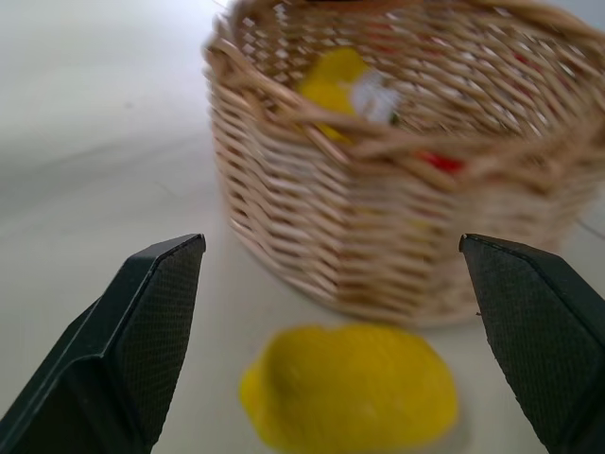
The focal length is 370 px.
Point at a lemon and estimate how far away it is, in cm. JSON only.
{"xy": [354, 388], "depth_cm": 11.9}
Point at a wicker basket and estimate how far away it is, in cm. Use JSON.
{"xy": [357, 221], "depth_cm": 14.0}
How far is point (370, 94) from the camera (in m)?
0.26
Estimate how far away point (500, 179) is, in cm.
11.8
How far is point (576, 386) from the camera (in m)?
0.06
